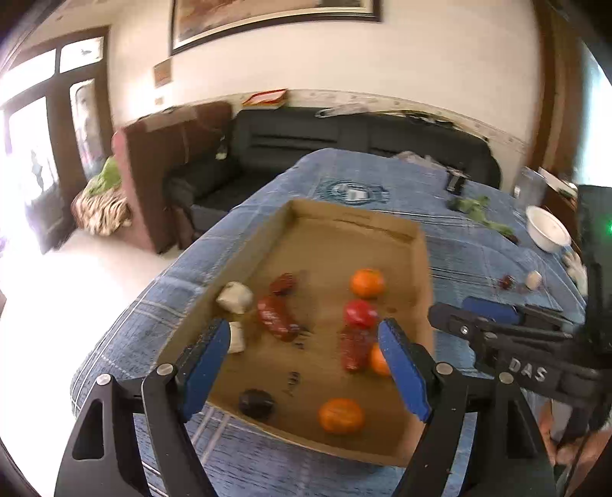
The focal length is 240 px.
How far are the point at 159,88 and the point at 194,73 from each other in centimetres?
53.2

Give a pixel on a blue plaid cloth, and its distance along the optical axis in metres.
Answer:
[470,244], 0.323 metres

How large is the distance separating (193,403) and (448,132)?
157.9 centimetres

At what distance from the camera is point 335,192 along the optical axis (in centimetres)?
46.2

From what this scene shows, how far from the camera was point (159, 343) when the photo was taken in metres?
0.186

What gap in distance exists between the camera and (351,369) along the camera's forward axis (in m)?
0.169

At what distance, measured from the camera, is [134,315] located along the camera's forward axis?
0.207 metres

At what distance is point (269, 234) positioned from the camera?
1.007ft

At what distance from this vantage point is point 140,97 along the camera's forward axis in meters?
1.693

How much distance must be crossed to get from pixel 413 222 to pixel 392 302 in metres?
0.131

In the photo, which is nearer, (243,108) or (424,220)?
(424,220)

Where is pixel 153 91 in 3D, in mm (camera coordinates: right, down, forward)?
(-1591, -1742, 1626)

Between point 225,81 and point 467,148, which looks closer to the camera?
point 467,148

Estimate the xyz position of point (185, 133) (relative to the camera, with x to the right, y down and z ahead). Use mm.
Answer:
(-766, -789, 1215)

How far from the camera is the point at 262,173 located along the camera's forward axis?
1452 mm

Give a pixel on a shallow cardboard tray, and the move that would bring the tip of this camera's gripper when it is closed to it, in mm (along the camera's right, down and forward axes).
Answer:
[336,229], offset (47, -76, 219)

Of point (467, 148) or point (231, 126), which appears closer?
point (467, 148)

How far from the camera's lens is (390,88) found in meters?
1.173

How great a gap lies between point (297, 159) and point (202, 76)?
1.298 meters

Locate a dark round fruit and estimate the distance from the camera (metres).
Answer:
(256, 404), 0.143 metres
